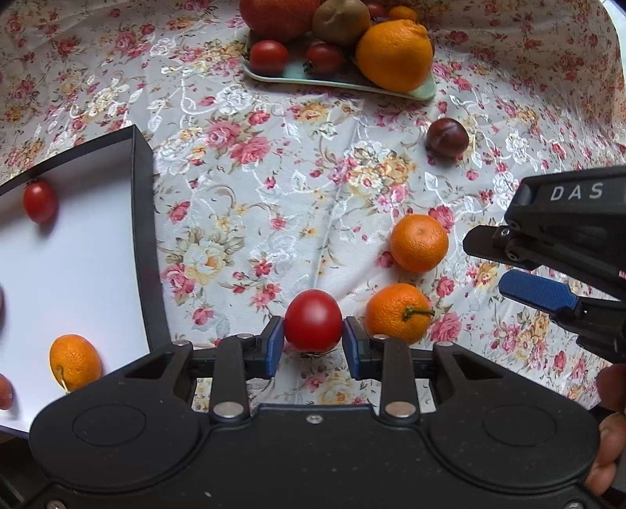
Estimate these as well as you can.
Out of the floral cloth near <281, 190> and the cherry tomato near <313, 322>, which one is the farther away?
a) the floral cloth
b) the cherry tomato
a
What does the cherry tomato near <313, 322> measure across?
a) 56mm
b) 29mm
b
